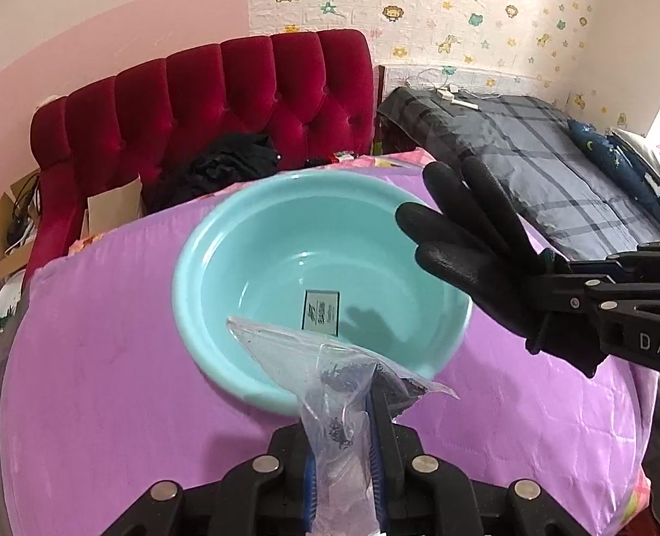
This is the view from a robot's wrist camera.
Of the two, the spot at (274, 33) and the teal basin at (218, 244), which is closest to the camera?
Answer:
the teal basin at (218, 244)
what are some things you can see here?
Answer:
basin, plastic bag, black glove, red tufted sofa, bed, purple cloth
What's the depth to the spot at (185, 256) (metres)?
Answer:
approximately 0.305 m
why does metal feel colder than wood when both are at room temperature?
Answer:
metal conducts heat away from your hand faster than wood does.
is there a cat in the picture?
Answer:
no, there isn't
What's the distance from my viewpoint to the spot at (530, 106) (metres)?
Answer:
approximately 1.420 m
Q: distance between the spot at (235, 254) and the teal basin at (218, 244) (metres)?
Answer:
approximately 0.025 m
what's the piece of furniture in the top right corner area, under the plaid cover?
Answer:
a bed
